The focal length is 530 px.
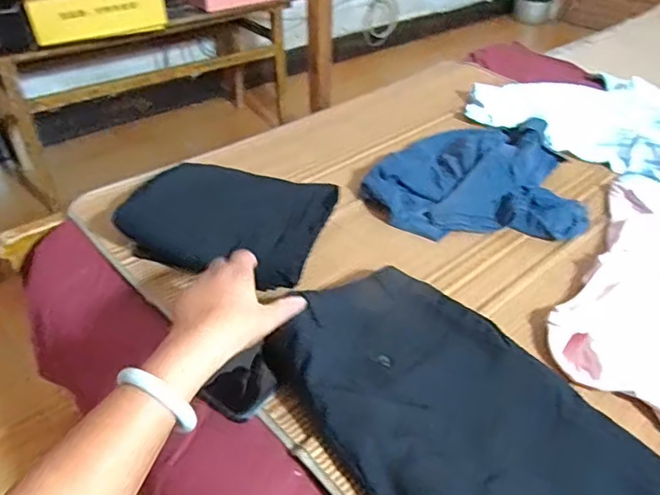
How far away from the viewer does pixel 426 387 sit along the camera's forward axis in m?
0.561

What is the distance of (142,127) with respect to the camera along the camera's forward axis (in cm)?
198.5

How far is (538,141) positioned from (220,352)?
0.689 m

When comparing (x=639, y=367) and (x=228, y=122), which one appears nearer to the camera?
(x=639, y=367)

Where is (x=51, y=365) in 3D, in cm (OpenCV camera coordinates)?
(-36.8, 15.6, 70.0)

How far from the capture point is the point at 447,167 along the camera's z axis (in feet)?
2.897

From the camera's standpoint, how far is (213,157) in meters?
0.939

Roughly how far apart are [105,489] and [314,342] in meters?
0.239

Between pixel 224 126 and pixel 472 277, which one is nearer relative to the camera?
pixel 472 277

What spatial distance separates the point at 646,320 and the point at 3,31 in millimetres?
1367

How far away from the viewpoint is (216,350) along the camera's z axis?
454 mm

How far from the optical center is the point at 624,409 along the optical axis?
1.857 ft

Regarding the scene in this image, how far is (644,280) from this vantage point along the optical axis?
710mm

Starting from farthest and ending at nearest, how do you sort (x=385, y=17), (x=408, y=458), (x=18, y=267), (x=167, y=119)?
(x=385, y=17) > (x=167, y=119) > (x=18, y=267) > (x=408, y=458)

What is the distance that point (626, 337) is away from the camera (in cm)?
62.8

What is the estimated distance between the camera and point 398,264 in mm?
754

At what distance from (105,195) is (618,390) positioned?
0.758 metres

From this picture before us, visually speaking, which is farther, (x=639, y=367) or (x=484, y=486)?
(x=639, y=367)

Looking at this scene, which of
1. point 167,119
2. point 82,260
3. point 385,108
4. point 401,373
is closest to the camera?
point 401,373

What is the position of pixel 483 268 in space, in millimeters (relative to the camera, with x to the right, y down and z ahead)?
(216, 30, 742)

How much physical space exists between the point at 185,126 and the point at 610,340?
5.875ft

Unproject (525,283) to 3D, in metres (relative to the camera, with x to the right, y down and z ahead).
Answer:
(0.266, 0.049, 0.722)

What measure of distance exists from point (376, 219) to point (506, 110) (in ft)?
1.447
